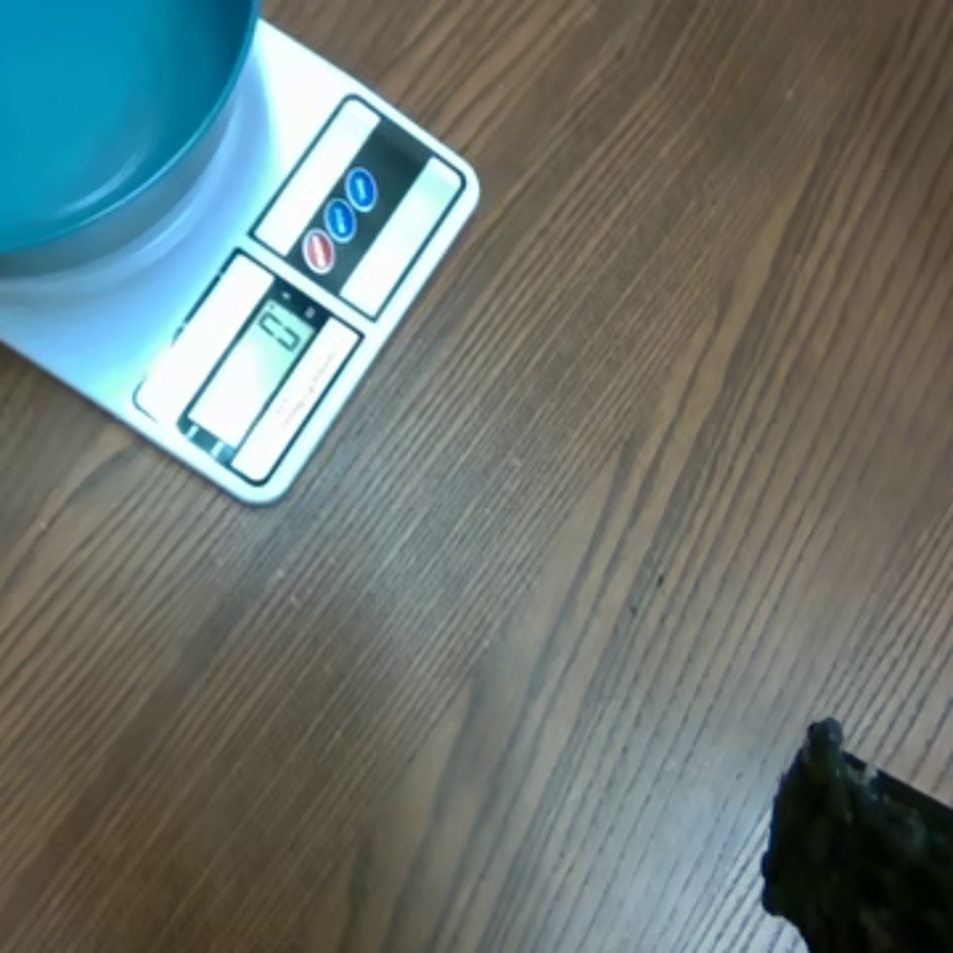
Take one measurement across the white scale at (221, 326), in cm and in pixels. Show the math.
Physical size ~ 15.0 cm
Edges: (82, 392), (309, 51)
Size in the image = sqrt((309 - 82)**2 + (392 - 51)**2) = 410 px
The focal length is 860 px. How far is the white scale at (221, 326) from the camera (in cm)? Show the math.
Distance = focal length * physical size / size in the image = 860 * 15.0 / 410 = 31.5 cm
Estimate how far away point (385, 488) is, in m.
0.32
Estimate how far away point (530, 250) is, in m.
0.34
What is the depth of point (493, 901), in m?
0.31
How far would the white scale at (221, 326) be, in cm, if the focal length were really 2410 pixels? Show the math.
Distance = focal length * physical size / size in the image = 2410 * 15.0 / 410 = 88.2 cm
